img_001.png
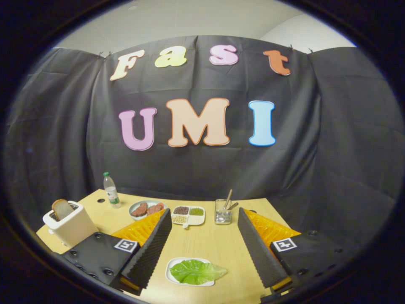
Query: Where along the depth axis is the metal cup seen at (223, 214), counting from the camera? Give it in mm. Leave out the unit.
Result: 555
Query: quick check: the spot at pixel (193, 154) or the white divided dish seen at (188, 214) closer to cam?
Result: white divided dish seen at (188, 214)
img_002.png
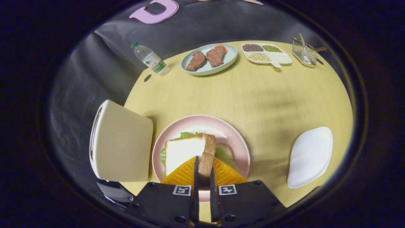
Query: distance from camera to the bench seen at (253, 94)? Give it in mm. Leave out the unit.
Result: 215
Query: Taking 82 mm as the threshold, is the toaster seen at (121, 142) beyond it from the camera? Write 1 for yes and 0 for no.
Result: 1
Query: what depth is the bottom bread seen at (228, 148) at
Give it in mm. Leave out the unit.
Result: 169
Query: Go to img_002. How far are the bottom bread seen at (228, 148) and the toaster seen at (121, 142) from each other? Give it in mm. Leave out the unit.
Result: 226
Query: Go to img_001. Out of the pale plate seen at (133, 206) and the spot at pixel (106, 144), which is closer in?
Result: pale plate seen at (133, 206)
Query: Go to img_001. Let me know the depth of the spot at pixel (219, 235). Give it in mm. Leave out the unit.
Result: 474
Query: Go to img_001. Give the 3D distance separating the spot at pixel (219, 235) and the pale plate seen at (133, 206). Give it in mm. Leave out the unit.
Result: 478
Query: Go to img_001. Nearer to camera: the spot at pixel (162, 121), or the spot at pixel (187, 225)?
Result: spot at pixel (187, 225)
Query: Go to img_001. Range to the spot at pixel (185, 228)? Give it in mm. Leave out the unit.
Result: 518
